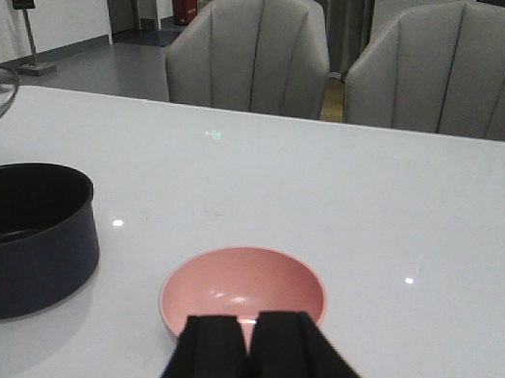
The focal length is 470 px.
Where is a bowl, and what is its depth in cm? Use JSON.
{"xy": [232, 281], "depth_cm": 43.7}
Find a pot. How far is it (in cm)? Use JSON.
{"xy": [15, 242], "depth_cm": 39.6}
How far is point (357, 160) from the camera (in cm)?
74.4
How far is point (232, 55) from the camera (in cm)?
140.6
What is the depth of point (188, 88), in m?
1.40
